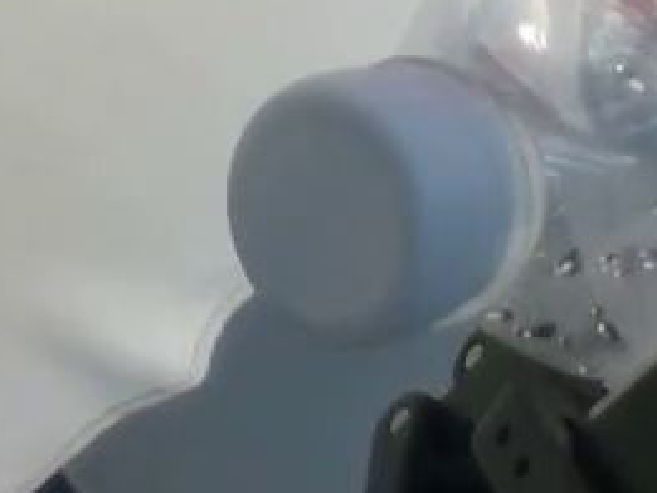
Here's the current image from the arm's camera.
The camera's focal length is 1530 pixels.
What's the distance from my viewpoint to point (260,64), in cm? ~62.2cm
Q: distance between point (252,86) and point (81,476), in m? ~0.855m
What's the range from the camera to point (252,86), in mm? ~636mm
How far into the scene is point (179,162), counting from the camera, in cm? ~65.4cm
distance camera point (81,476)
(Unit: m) ~1.422m
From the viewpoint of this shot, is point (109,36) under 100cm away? yes
